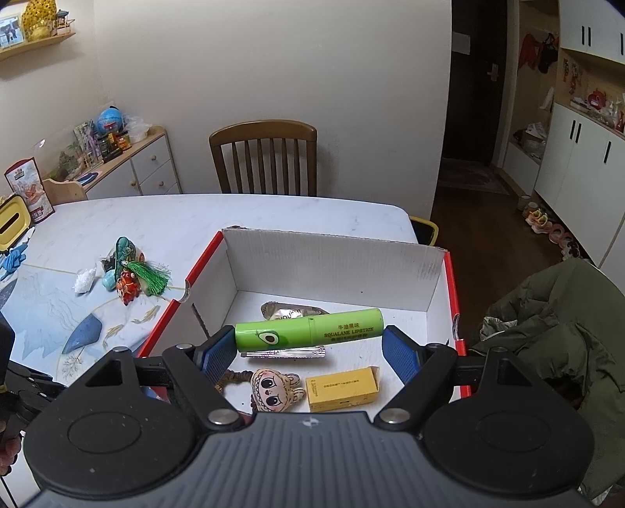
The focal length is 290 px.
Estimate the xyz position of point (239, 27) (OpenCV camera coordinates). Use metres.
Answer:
(-0.282, -0.938, 0.869)

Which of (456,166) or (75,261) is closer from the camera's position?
(75,261)

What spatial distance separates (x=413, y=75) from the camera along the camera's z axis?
933 mm

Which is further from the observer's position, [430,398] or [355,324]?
[355,324]

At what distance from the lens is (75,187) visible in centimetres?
72.7

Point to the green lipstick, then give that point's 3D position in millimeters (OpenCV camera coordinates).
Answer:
(308,326), at (-1, 31, 136)

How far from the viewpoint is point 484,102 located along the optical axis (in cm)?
211.1

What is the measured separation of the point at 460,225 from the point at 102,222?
1.95 meters

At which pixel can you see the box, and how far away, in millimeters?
(331, 257), 347 millimeters

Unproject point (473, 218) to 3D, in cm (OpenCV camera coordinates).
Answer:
(117.5, -30.8, 185.3)

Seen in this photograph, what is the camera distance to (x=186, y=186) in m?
1.39

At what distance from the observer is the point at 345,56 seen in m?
0.93

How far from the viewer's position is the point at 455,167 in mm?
2438

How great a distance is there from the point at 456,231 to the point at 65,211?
2.04m

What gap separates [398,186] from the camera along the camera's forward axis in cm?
127.2

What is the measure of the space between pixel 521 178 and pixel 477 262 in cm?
129.1

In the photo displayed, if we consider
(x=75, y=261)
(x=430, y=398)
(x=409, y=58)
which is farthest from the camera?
(x=409, y=58)

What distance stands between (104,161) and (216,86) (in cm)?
57.3

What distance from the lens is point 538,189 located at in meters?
1.77
